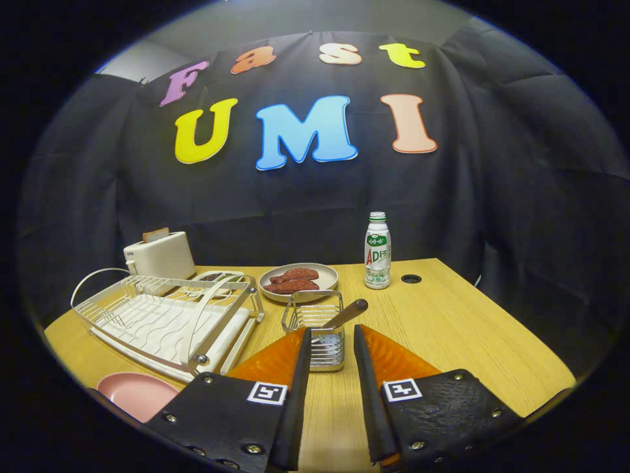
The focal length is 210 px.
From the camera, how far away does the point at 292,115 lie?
64.7 cm

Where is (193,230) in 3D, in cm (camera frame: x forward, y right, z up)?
(74.2, -47.0, 3.2)

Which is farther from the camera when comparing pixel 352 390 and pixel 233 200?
pixel 233 200

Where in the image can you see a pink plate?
(135, 394)

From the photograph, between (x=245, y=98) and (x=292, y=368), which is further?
(x=245, y=98)

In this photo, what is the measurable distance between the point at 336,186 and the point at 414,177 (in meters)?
0.27

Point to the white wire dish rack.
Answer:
[167,320]

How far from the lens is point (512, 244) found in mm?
515

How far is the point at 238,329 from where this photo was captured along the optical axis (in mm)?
328

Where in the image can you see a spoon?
[346, 315]

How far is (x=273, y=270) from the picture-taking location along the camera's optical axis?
0.61 meters

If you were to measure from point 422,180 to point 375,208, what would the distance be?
0.676 feet

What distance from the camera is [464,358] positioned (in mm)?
197

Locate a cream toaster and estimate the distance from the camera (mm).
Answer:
(160, 255), 481 mm

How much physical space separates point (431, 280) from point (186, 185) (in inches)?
36.28

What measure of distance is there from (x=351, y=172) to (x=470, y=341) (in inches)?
24.37

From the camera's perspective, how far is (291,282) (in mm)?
543

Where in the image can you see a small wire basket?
(317,332)

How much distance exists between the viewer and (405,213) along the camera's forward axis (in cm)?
67.2

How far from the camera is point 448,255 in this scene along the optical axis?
0.69m

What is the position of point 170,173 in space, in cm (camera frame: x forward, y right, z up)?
(71.1, -60.0, 30.2)

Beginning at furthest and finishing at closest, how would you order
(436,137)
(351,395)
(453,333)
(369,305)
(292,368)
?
(436,137), (369,305), (453,333), (351,395), (292,368)
